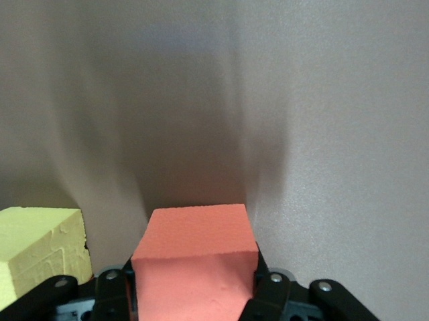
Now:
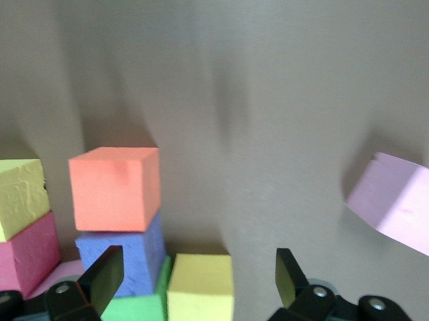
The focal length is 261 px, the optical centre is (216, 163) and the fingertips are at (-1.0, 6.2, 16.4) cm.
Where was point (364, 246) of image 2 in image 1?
out of view
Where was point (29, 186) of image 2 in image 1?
[66, 253]
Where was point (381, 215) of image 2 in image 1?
out of view
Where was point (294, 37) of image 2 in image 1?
out of view
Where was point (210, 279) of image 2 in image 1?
out of view
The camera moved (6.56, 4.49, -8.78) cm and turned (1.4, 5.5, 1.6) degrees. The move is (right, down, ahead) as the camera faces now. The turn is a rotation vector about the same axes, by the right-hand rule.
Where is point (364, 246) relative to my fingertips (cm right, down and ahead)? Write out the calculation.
Same point in image 1: out of view, so can't triangulate
Depth ≈ 28.3 cm
Right of the camera ≈ 16.2 cm
Down from the camera ≈ 9.1 cm
Offset = (right, down, depth) − fingertips = (16.2, 9.1, 28.3) − (-1.0, 6.2, 16.4) = (17.2, 2.9, 11.9) cm
Is that point where the fingertips would close? no
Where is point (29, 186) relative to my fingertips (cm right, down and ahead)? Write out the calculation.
Same point in image 1: (66, 253)
Lens distortion: small
With the camera's turn undone = (66, 253) rotated by (-1.4, -5.5, -1.6) degrees = (32, 271)
Parallax in y = 271 − 186 = 85 px
Pixels from centre = 271 − 163 = 108 px
Depth = (focal length × move down − pixels from centre × move ahead) / parallax = (261 × 4.49 − 108 × (-8.78)) / 85 = (1171.89 − (-948.24)) / 85 = 2120.13 / 85 = 24.9 cm
Right of the camera ≈ -18.1 cm
Down from the camera ≈ 2.3 cm
Offset = (right, down, depth) − fingertips = (-18.1, 2.3, 24.9) − (-1.0, 6.2, 16.4) = (-17.1, -3.9, 8.5) cm
Is that point where the fingertips would close? no
